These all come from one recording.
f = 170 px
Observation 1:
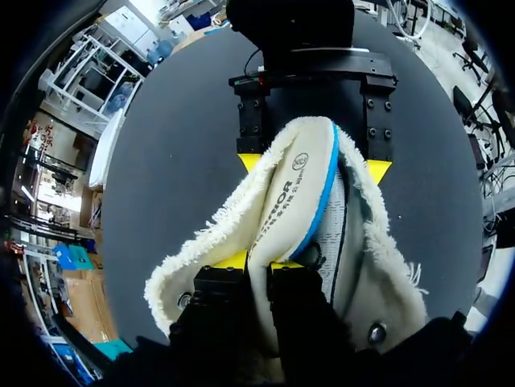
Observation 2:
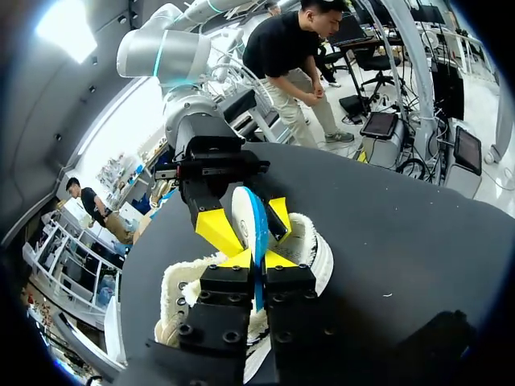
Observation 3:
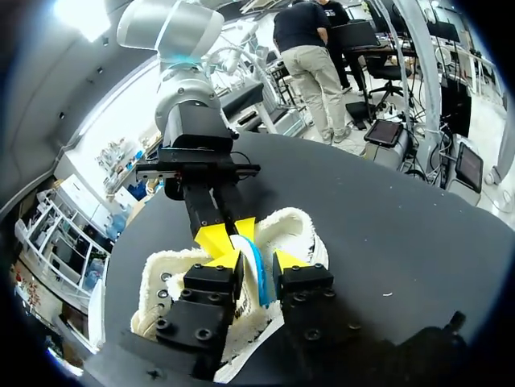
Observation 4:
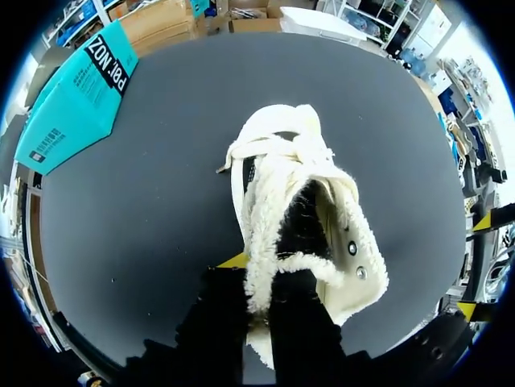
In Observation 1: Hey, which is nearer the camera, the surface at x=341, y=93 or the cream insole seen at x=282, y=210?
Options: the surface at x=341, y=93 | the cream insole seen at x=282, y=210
the cream insole seen at x=282, y=210

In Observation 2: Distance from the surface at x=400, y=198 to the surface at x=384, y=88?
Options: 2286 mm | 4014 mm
2286 mm

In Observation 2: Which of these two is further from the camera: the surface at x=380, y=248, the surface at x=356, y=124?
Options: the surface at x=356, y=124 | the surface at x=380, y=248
the surface at x=356, y=124

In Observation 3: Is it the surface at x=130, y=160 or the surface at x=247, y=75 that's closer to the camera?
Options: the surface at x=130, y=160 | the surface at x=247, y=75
the surface at x=247, y=75

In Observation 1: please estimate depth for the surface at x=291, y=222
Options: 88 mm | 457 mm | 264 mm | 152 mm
88 mm

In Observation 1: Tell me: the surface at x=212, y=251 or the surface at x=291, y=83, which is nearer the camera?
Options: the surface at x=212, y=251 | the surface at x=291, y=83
the surface at x=212, y=251

